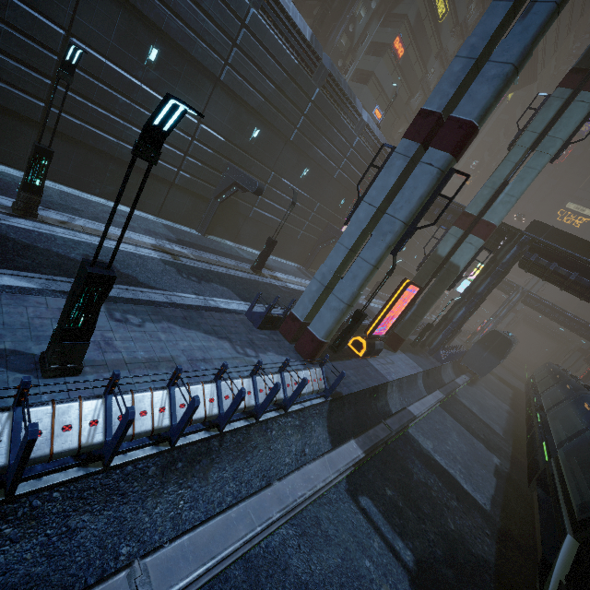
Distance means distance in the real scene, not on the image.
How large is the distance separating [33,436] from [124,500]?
2434 millimetres

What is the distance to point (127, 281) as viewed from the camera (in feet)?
33.4

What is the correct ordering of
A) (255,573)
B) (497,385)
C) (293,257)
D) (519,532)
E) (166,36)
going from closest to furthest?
(255,573) → (519,532) → (166,36) → (293,257) → (497,385)

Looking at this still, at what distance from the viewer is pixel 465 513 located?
11.2 m

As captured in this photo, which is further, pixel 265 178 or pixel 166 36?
pixel 265 178

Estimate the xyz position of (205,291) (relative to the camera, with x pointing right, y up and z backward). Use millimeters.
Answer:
(-3892, 140, -12773)

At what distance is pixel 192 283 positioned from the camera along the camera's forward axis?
12.8 m

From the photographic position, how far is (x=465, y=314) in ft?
81.3

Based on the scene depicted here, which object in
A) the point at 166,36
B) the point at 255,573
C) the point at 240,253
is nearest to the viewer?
the point at 255,573

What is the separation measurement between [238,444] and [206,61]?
57.3ft

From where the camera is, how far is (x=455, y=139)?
9602 mm

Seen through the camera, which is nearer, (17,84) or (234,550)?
(234,550)

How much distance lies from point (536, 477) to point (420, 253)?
37989mm

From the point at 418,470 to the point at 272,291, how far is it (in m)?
11.2

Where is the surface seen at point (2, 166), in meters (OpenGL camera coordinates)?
(-12.41, 5.45, -12.51)

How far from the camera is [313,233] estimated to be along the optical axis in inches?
1092

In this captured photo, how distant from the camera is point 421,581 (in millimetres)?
7723

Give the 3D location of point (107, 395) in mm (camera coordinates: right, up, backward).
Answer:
(-3314, -1767, -5211)

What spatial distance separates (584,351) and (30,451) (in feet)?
268

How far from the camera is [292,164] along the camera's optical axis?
21938 millimetres

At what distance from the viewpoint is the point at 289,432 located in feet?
29.4

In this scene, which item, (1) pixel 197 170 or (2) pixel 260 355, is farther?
(1) pixel 197 170

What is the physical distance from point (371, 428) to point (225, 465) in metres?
6.38
